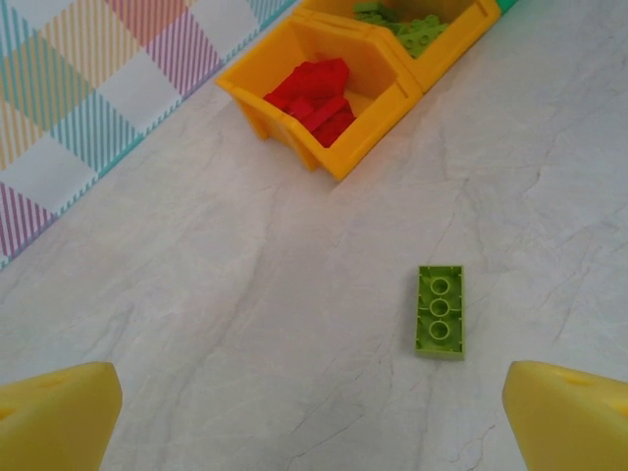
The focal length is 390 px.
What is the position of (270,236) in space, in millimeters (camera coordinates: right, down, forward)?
(-38, 0, 382)

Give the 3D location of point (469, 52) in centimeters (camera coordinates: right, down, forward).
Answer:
(17.2, -19.7, 40.9)

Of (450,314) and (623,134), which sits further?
(623,134)

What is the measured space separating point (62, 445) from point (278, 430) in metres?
0.239

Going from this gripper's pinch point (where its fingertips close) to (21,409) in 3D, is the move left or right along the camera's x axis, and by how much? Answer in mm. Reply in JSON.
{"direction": "left", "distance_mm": 51}

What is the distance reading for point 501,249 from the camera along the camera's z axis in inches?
11.50

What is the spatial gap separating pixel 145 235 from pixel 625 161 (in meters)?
0.467

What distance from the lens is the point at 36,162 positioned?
523 mm

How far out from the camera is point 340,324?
1.018 ft

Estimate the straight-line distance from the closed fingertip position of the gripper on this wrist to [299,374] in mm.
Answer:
221

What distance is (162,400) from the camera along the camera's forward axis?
0.335 m

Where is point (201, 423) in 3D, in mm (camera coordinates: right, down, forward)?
(-87, 152, 311)

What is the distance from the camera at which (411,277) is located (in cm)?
30.8

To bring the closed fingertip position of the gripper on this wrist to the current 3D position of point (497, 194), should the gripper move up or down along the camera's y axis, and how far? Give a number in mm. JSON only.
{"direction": "up", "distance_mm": 70}

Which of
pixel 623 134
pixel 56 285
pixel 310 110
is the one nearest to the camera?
pixel 623 134

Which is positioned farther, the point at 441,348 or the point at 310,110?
the point at 310,110

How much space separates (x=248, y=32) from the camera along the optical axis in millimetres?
622

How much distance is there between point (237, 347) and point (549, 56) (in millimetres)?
400

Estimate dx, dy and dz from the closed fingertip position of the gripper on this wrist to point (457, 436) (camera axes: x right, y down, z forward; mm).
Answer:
(94, 92, 151)

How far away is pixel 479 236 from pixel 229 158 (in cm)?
29.8

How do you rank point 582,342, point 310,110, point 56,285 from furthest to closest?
point 56,285 → point 310,110 → point 582,342

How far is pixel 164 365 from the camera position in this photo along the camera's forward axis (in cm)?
35.2

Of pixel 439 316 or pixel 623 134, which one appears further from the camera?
pixel 623 134

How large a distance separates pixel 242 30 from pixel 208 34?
0.061 m

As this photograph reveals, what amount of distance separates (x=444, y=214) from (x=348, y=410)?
0.175 metres

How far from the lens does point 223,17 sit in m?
0.585

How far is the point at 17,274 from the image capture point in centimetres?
51.1
